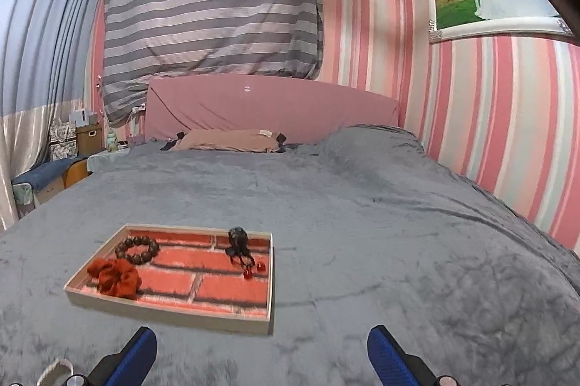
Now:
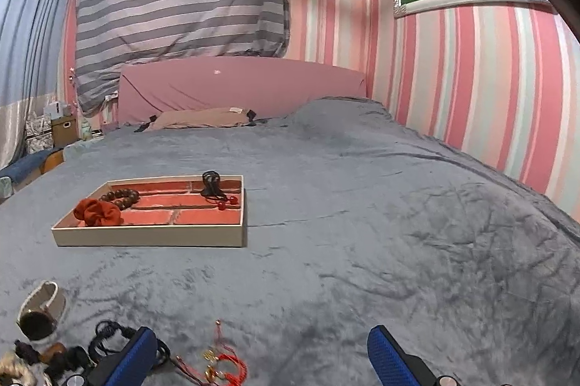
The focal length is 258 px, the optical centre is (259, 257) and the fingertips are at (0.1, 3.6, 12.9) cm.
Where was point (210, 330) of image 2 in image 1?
out of view
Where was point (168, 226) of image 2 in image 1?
[189, 304]
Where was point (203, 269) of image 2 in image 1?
[226, 366]
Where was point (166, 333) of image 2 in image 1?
out of view
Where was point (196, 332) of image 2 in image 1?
out of view
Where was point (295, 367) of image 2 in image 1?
out of view
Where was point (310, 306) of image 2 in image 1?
out of view
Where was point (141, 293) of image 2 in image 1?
out of view
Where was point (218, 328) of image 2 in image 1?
out of view
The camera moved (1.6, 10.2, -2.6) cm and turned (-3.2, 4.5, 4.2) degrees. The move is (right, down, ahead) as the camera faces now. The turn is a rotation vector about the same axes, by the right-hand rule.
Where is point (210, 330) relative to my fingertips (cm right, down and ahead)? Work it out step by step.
Match in image 1: out of view, so can't triangulate
Depth ≈ 24.5 cm
Right of the camera ≈ -4.8 cm
Down from the camera ≈ 7.2 cm
Offset = (right, down, depth) − fingertips = (-4.8, 7.2, 24.5) − (0.1, 3.6, 12.9) = (-4.9, 3.6, 11.6) cm
Would closing now pinch that exact spot? no
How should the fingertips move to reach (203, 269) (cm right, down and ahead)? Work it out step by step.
Match in image 1: (226, 366)
Lens distortion: too large to triangulate
Depth ≈ 32.0 cm
Right of the camera ≈ -7.1 cm
Down from the camera ≈ 1.6 cm
Offset = (right, down, depth) − fingertips = (-7.1, 1.6, 32.0) − (0.1, 3.6, 12.9) = (-7.2, -2.0, 19.1) cm
Would closing now pinch that exact spot? no
